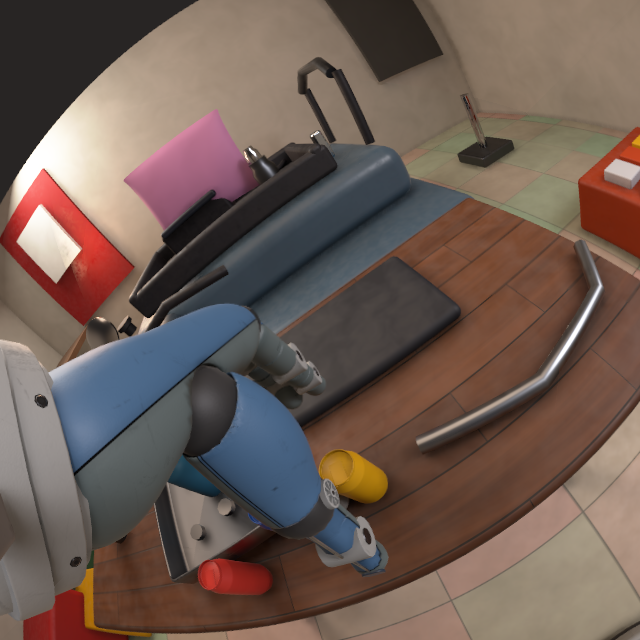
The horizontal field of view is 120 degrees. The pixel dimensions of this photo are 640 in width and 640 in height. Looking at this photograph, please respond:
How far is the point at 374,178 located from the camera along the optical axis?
1392 mm

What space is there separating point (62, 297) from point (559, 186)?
4.842 meters

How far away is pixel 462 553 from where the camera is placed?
0.213 m

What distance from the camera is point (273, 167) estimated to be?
152.9 centimetres

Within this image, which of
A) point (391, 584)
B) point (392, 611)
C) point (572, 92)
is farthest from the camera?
point (572, 92)

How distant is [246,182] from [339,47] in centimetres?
213.4

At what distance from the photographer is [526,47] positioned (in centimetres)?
159.5

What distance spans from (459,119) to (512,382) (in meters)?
3.997

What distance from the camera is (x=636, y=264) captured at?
34.61 inches

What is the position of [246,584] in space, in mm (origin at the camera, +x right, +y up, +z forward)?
(-81, -292, 243)

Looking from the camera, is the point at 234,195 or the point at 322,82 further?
the point at 322,82

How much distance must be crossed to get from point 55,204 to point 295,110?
269.5 cm

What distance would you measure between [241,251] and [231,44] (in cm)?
239.1

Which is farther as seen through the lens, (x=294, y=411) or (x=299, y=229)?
(x=299, y=229)

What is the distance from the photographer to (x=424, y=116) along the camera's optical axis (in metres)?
2.871

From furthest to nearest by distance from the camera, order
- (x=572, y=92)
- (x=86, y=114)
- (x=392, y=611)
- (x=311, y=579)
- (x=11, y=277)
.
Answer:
(x=11, y=277) → (x=86, y=114) → (x=572, y=92) → (x=392, y=611) → (x=311, y=579)

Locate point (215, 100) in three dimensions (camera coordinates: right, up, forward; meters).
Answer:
(-0.997, 2.094, 2.284)

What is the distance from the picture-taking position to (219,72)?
6.996 feet

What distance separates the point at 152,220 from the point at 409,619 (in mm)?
3539

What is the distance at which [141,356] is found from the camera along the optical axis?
0.090 meters

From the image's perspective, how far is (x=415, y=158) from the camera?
2.867 metres

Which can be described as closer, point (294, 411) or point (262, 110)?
point (294, 411)

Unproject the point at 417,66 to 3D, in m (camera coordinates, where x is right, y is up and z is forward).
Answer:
(1.101, 2.864, 2.505)
